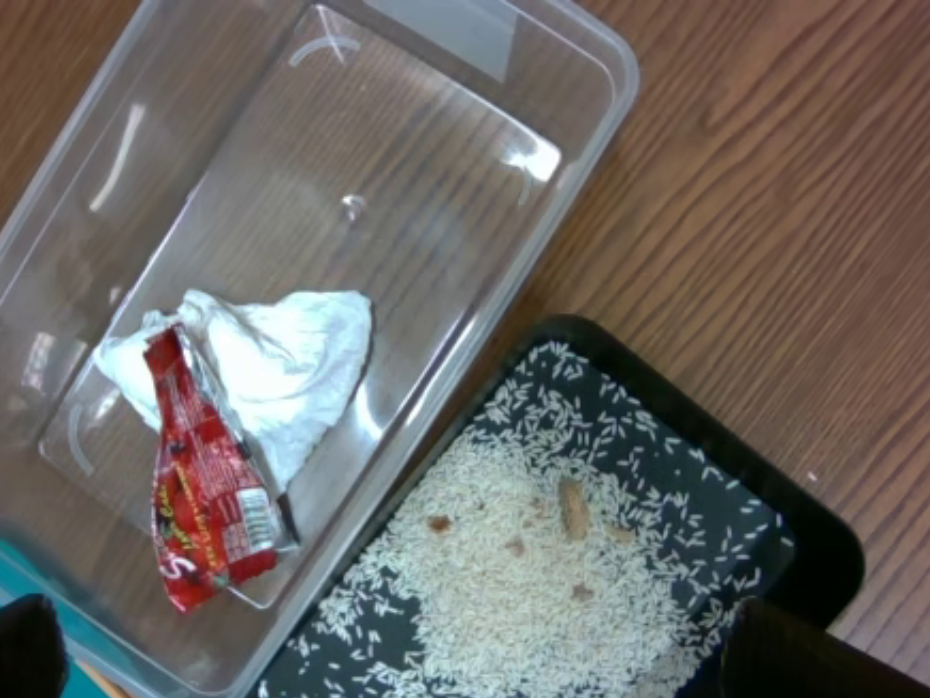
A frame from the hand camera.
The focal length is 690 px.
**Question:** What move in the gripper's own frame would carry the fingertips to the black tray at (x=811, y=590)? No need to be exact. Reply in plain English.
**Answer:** Using the gripper's own axes, the move from the fingertips to the black tray at (x=811, y=590) is 0.20 m to the right, 0.15 m down and 0.18 m forward.

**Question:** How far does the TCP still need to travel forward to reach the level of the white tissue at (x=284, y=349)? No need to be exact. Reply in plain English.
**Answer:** Estimated 0.25 m.

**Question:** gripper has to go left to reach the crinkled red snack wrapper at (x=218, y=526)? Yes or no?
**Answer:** Yes.

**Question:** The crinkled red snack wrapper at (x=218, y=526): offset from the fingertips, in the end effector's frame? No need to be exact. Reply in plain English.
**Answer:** It's 0.09 m to the left, 0.14 m down and 0.21 m forward in the gripper's frame.

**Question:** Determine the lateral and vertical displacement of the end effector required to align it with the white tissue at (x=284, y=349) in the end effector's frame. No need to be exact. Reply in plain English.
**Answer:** The alignment correction needed for the white tissue at (x=284, y=349) in the tool frame is 0.05 m to the left and 0.06 m down.

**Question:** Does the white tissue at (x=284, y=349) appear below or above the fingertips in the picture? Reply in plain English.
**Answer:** The white tissue at (x=284, y=349) appears above the fingertips in the picture.

